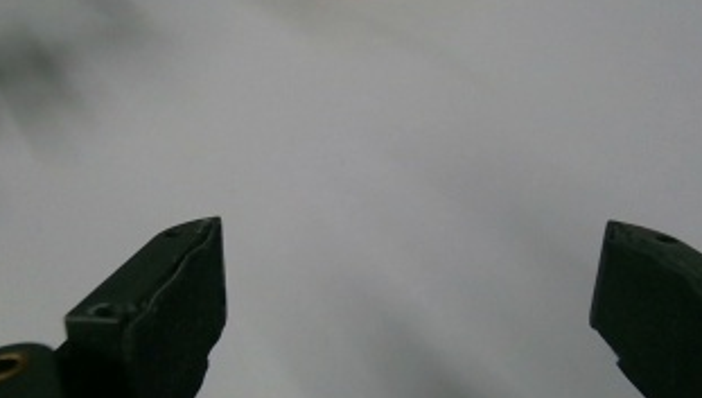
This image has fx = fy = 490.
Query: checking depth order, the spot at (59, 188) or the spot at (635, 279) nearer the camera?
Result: The spot at (635, 279).
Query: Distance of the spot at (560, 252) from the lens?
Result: About 17.5 centimetres.
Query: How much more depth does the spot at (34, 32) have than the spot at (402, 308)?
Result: About 19.8 centimetres.
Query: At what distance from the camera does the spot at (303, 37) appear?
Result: About 28.9 centimetres.
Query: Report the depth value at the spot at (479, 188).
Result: About 19.8 centimetres.
